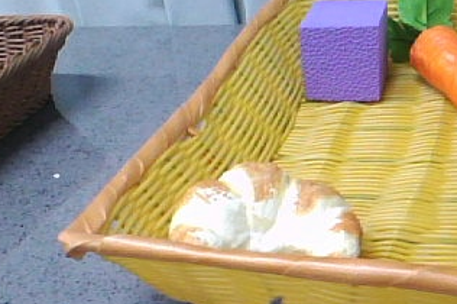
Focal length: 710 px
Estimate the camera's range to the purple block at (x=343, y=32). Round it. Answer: 52 cm
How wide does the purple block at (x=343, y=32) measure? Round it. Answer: 6 cm
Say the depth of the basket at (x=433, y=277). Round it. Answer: 28 cm
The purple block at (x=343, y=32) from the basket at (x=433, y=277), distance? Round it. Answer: 28 cm
